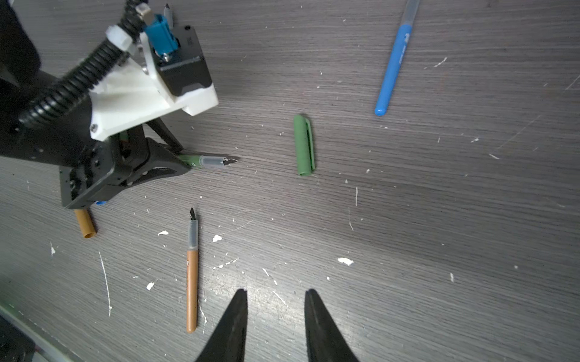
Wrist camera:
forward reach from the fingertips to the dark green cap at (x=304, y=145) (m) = 0.13
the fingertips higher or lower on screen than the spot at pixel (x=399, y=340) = higher
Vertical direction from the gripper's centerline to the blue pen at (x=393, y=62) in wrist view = up
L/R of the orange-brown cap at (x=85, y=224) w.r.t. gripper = left
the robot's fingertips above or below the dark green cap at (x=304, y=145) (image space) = below
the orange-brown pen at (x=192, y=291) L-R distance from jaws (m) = 0.09 to the left
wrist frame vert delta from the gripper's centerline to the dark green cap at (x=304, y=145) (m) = 0.03 up
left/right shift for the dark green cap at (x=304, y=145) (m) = 0.03 to the right
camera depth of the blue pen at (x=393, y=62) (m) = 0.19
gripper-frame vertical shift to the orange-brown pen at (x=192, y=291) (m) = 0.11 down
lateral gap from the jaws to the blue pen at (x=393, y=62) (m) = 0.11 to the right
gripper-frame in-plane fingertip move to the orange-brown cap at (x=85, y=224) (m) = 0.26 to the left / 0.08 down
